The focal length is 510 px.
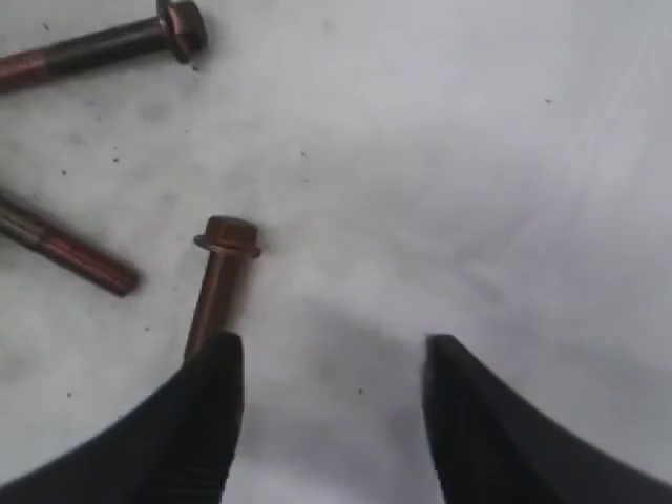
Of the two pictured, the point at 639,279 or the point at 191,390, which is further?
the point at 639,279

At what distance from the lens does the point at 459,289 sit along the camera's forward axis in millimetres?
176

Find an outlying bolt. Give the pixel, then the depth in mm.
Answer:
(219, 284), 163 mm

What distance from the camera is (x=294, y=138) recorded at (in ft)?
0.571

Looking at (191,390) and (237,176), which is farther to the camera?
(237,176)

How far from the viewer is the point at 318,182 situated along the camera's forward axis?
174 mm

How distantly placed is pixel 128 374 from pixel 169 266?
37 mm

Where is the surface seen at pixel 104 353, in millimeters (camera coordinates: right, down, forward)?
(-76, 40, 168)

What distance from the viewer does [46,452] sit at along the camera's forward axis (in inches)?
6.55

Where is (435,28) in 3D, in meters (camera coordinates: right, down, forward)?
(0.034, -0.069, 0.178)

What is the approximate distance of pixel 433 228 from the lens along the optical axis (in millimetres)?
176

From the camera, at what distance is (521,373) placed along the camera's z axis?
0.177 m

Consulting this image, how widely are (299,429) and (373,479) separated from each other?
1.17 inches

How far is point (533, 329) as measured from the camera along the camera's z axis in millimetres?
178

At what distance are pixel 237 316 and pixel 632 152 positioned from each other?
5.81 inches

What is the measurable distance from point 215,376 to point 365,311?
86 millimetres

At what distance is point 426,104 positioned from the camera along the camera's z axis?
177mm
